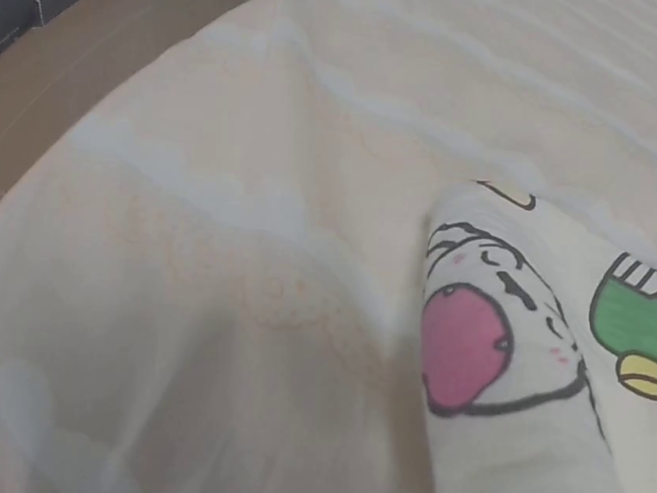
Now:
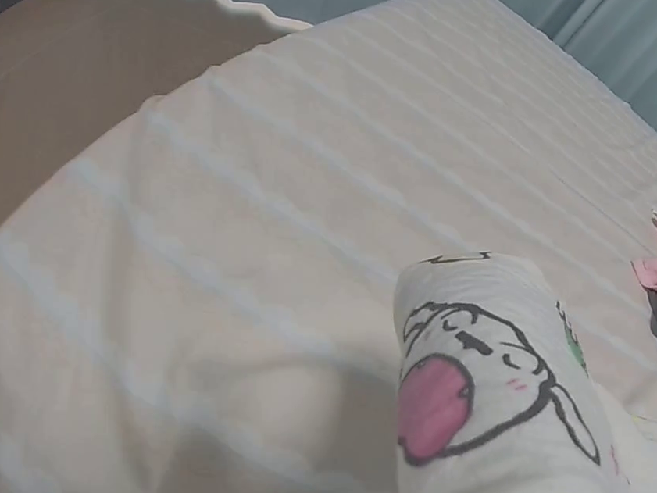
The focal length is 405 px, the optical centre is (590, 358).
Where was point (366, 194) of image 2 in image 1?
[612, 77]
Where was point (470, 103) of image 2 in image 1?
[646, 5]
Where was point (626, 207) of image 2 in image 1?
out of view
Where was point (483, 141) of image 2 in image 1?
out of view
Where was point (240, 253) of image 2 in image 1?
[501, 122]
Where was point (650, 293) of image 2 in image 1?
out of view
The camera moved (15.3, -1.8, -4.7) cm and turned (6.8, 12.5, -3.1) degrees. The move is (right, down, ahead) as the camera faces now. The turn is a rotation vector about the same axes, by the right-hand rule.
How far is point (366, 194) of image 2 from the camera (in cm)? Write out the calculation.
In image 1: (612, 77)
Lens distortion: too large to triangulate
Depth by eye ≈ 29.1 cm
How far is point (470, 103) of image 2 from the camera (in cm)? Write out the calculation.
In image 1: (646, 5)
Lens distortion: too large to triangulate
Depth by eye ≈ 46.4 cm
